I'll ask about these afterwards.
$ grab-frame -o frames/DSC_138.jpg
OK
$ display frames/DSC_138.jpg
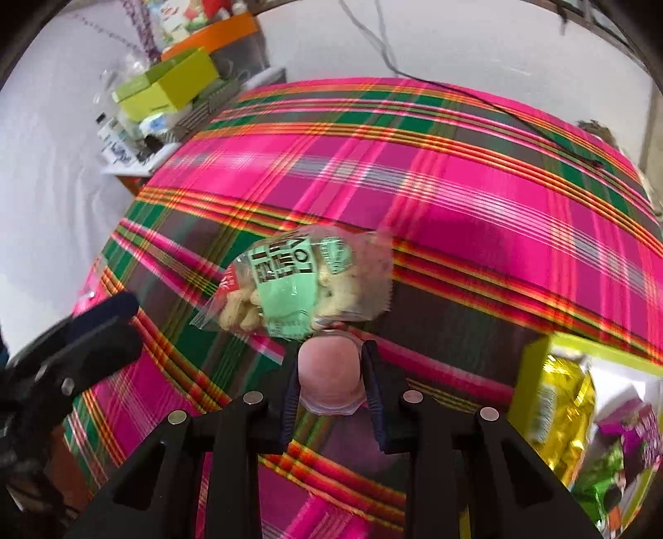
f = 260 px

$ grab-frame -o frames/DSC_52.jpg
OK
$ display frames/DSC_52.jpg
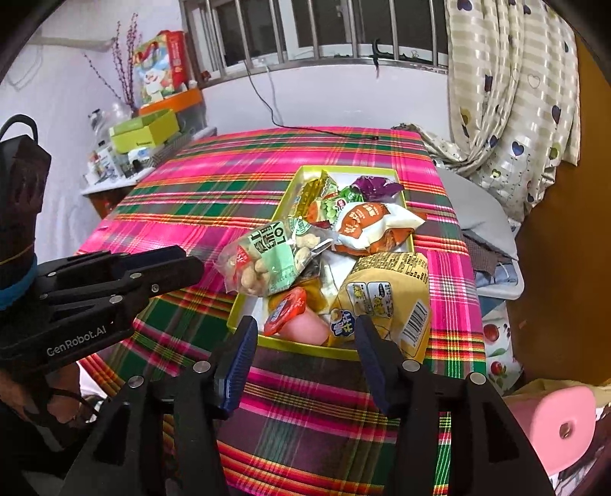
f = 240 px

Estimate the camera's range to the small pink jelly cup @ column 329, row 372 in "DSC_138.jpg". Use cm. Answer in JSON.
{"result_cm": 9.6}
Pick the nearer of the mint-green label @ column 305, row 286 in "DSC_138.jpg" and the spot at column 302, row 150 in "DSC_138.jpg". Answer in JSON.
{"result": "mint-green label @ column 305, row 286 in \"DSC_138.jpg\""}
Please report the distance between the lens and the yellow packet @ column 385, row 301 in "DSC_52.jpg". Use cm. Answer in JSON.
{"result_cm": 15.6}
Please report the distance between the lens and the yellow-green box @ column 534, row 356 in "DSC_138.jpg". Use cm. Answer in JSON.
{"result_cm": 9.4}
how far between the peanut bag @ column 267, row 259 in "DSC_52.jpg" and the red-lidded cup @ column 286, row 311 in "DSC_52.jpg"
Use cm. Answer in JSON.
{"result_cm": 4.6}
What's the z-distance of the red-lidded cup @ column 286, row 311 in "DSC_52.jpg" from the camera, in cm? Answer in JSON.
{"result_cm": 16.8}
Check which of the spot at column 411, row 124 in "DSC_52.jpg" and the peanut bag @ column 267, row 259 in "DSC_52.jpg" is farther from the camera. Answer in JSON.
{"result": "spot at column 411, row 124 in \"DSC_52.jpg\""}
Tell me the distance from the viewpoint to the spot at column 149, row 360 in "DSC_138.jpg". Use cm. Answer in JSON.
{"result_cm": 17.1}
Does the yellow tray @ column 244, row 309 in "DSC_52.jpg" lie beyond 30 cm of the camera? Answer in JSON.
{"result": false}
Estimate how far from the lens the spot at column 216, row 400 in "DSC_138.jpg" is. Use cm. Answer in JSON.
{"result_cm": 14.4}
